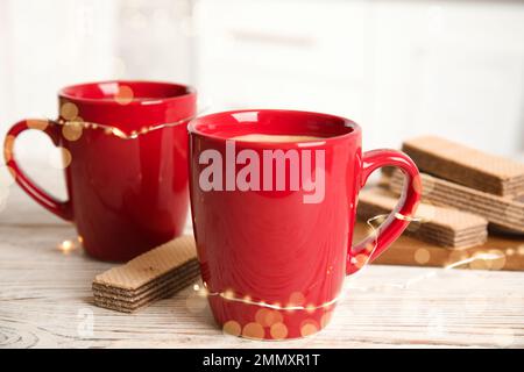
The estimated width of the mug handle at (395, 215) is 1.2 inches.
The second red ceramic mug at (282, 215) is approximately 3.9 inches in width.
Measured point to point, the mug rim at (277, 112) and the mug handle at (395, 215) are 3.2 inches apart.
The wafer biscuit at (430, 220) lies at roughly 23.7 inches from the camera.
